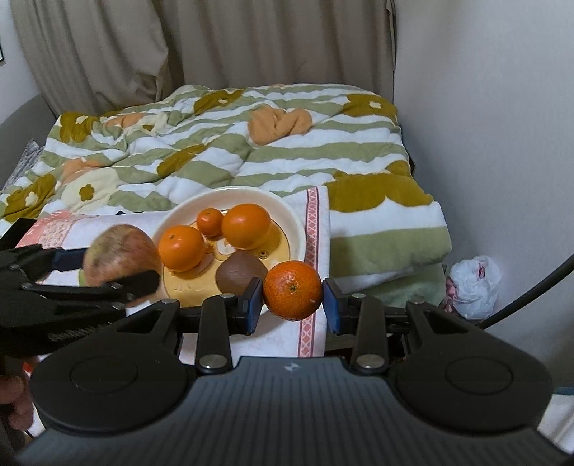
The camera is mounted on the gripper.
Q1. Give the pixel coordinates of a mandarin.
A1. (292, 289)

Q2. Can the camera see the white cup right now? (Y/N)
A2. N

Q3. What's the distance from my viewpoint to point (107, 84) in mm?
A3. 1092 mm

Q4. Give a pixel on a large orange, and its distance along the optical axis in mm.
A4. (246, 227), 295 mm

Q5. Find a brown kiwi. Give the pixel, then the depth in mm.
A5. (240, 269), 262 mm

